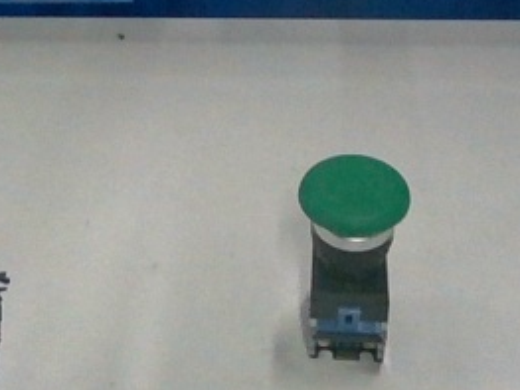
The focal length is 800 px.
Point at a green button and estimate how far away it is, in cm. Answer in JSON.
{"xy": [352, 196], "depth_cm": 27.7}
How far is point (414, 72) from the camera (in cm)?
46.4
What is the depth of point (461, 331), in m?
0.312
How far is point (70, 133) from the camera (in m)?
0.427
